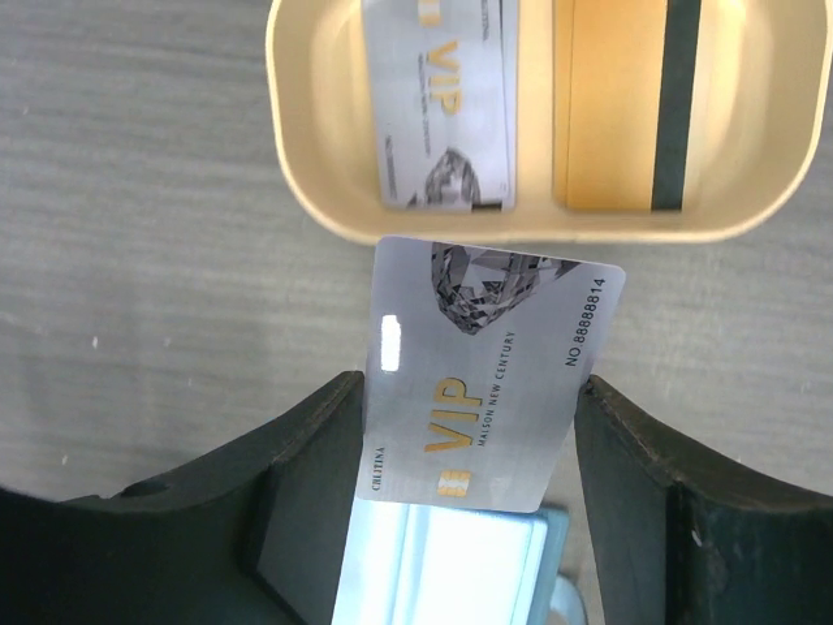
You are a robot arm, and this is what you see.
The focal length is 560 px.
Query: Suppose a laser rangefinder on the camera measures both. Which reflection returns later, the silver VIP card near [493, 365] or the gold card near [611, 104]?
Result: the gold card
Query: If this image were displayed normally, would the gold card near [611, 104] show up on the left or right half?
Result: right
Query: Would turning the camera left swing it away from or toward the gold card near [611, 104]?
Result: away from
